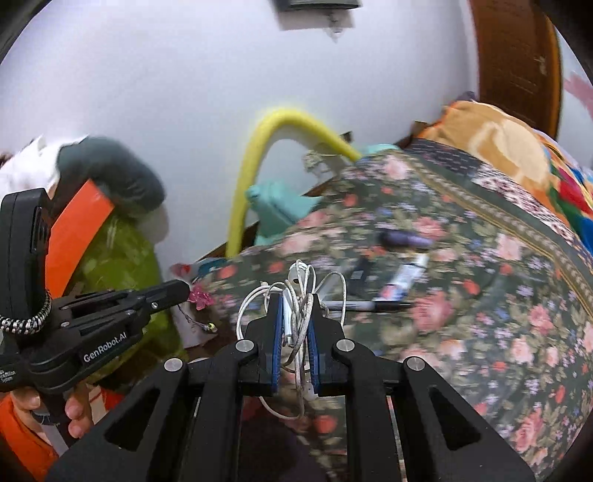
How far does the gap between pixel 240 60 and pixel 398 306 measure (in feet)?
2.922

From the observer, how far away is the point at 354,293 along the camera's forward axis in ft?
0.949

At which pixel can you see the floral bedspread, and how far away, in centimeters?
(463, 297), 22.6 centimeters

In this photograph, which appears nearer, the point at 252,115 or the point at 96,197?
the point at 96,197

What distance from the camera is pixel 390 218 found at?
0.345m

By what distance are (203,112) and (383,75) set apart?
3.265 ft

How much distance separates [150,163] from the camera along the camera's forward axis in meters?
0.677

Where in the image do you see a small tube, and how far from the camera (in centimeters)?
(406, 276), 27.6 centimeters

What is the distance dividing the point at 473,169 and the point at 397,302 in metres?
0.345

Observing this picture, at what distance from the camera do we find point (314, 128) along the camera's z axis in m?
0.890

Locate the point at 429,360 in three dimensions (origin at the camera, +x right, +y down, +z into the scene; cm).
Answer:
(17.1, 14.0, 21.4)

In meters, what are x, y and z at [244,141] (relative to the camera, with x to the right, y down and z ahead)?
(-0.177, -0.408, 0.829)

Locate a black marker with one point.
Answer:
(374, 306)

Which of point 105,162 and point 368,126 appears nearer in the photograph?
point 105,162

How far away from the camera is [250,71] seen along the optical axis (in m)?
0.666

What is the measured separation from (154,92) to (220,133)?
30.5 cm

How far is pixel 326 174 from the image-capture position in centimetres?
114.0

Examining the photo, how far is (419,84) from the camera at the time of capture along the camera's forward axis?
1093mm

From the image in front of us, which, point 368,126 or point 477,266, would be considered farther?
point 368,126

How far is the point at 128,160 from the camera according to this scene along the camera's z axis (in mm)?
488
